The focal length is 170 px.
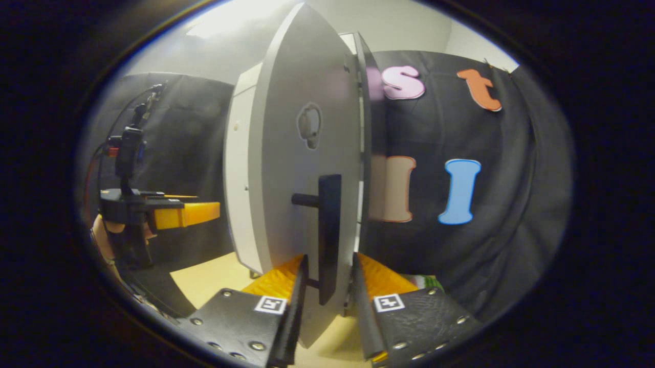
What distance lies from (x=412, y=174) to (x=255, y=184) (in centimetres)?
50.5

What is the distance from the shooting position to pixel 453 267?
441 mm

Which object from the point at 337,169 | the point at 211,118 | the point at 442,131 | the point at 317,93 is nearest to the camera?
the point at 317,93

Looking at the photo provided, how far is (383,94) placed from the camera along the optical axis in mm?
426

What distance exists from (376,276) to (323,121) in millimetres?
156

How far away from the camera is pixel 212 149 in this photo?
2.282ft

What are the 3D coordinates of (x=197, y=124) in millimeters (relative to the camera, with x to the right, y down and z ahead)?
(-692, -378, 597)

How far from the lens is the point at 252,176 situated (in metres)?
0.093

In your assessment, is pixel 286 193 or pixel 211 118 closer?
pixel 286 193

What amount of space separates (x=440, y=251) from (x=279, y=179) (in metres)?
0.641

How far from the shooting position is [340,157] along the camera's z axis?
0.193m

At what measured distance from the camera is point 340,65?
0.176 m

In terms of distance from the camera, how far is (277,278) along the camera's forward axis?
8.8 centimetres

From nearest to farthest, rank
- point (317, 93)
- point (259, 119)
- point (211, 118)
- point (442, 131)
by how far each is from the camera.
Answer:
point (259, 119) < point (317, 93) < point (442, 131) < point (211, 118)

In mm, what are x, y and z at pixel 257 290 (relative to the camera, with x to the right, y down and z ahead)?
(-42, 67, 71)

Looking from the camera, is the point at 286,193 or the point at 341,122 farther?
the point at 341,122

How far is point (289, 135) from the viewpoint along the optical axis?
10.8 centimetres

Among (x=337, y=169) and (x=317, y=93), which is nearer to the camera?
(x=317, y=93)

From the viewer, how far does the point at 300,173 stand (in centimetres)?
12.4

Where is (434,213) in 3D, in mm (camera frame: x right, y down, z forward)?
(356, 99, 471)

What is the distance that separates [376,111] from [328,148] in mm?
221

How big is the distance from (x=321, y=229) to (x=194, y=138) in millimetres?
900

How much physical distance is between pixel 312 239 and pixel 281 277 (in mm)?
61
